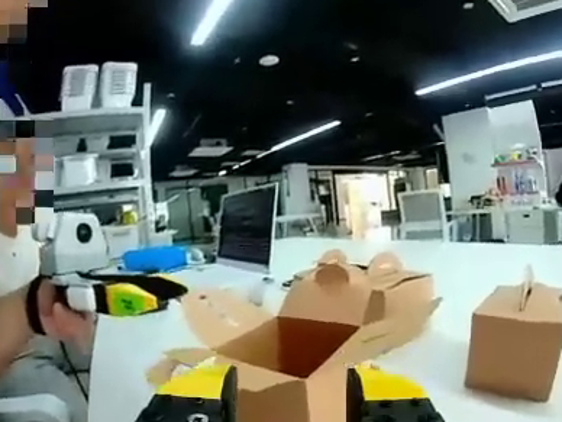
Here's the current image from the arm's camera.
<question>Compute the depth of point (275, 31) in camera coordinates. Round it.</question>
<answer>2.67 metres, roughly.</answer>
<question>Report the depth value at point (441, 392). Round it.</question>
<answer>The camera is 0.23 metres from point (441, 392).</answer>
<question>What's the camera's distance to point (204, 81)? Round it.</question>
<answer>Looks like 3.58 metres.</answer>
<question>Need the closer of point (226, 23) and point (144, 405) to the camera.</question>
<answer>Looks like point (144, 405).</answer>
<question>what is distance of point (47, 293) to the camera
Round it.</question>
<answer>Maybe 0.25 metres.</answer>
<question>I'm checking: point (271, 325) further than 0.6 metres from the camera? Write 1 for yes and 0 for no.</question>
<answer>0</answer>
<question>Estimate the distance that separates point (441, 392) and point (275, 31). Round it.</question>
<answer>It comes to 3.15 metres.</answer>
